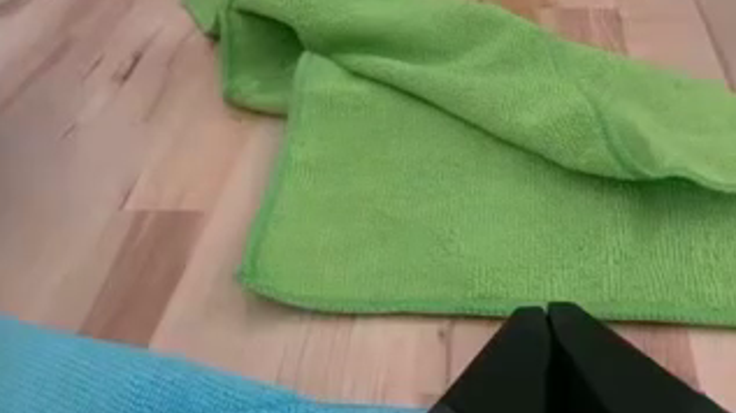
Is it more than 20 centimetres from the camera to the surface at [328, 56]? -> yes
Is it more than 21 centimetres from the camera to the surface at [607, 163]? -> yes
Is it more than 40 centimetres from the camera to the surface at [258, 247]? -> no
